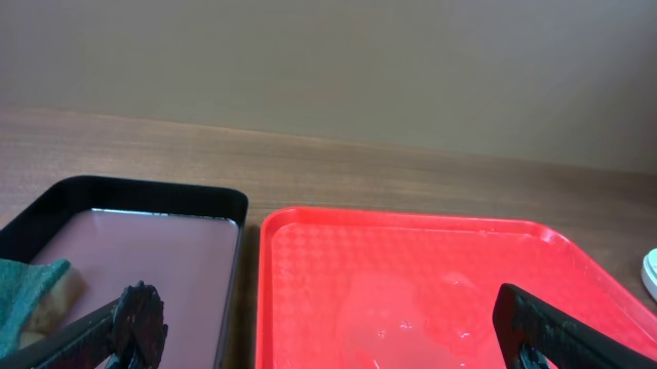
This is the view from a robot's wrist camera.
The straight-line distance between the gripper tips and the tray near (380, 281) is 9.9 inches.
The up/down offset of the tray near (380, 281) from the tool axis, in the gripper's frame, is 6.3 inches down.
